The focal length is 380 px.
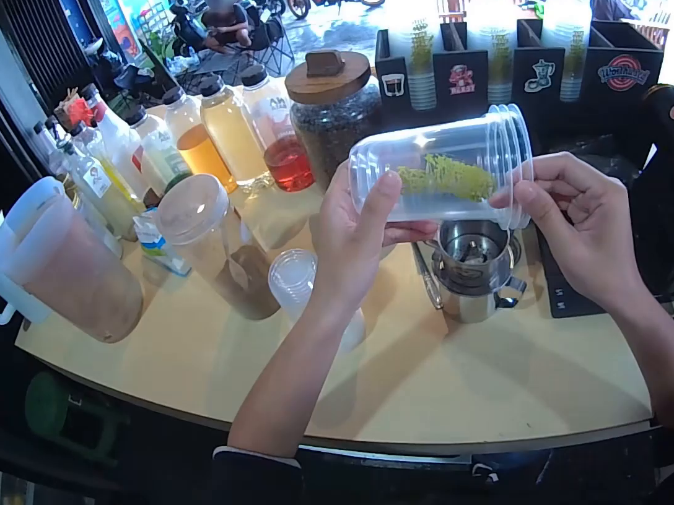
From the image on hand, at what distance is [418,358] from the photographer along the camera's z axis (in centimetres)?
44.6

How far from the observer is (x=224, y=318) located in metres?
0.562

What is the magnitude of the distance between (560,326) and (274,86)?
540mm

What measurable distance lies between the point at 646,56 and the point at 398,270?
47.8 cm

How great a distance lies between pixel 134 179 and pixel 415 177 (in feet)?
2.264

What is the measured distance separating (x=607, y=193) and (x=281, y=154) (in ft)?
1.855

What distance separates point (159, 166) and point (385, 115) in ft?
1.552

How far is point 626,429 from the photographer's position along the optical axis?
0.326 meters

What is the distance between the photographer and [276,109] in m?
0.630

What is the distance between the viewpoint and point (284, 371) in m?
0.295

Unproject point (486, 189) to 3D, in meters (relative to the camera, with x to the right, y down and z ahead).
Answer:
(0.096, -0.040, 0.229)

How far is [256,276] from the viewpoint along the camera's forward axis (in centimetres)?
50.1

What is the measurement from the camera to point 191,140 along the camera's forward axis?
0.637m

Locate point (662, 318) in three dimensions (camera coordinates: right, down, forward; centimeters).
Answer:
(23.1, 5.5, 19.7)

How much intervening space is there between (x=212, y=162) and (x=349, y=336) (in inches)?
18.04

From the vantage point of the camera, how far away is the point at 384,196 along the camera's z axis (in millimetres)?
237

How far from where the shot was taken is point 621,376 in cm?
35.3

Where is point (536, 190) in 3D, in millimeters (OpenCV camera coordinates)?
(121, -37, 207)
